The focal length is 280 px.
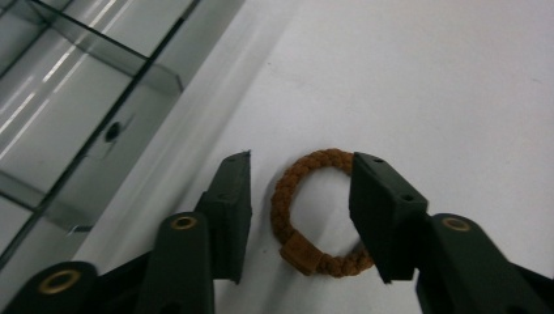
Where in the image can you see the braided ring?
[314,213]

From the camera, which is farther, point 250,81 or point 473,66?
point 473,66

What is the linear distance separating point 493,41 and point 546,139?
0.06m

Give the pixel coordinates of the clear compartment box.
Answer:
[71, 110]

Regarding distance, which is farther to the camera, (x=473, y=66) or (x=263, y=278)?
(x=473, y=66)

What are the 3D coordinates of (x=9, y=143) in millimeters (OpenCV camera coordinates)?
(-104, -5, 110)

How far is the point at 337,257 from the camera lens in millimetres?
118

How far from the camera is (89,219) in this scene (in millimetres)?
99

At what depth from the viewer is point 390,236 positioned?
70 millimetres

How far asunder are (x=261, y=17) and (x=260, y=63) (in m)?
0.03

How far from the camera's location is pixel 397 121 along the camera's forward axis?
5.56 inches

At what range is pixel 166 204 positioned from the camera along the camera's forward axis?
0.380 ft

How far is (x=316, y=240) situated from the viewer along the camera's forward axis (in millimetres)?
122

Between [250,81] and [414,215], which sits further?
[250,81]

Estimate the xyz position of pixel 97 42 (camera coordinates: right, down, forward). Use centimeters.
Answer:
(-6.8, -4.4, 10.7)

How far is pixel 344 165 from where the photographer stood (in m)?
0.13

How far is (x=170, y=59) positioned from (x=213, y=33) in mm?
51

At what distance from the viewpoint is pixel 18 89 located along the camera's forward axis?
113mm

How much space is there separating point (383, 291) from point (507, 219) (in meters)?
0.07
